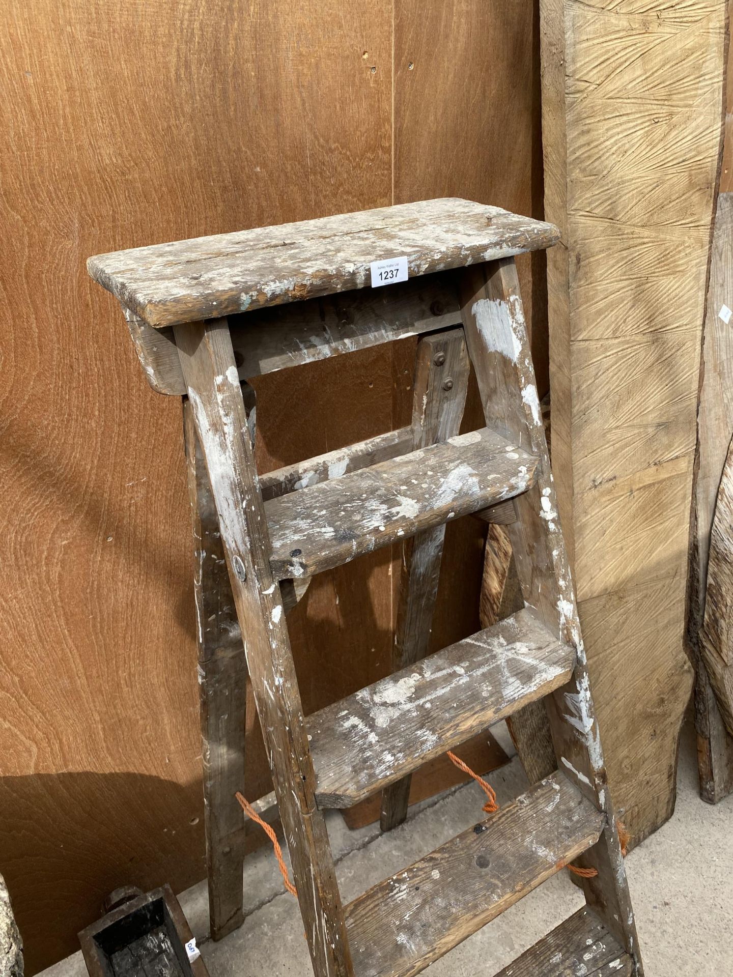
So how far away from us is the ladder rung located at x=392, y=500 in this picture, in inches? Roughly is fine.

47 inches

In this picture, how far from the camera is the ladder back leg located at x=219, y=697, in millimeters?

1470 millimeters

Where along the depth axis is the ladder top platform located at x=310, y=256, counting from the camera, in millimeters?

1125 millimeters

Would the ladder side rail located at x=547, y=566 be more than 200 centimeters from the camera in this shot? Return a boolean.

false

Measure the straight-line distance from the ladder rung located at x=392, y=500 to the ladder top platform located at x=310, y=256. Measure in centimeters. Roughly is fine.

26 centimeters

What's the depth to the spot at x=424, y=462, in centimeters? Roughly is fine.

124 centimeters

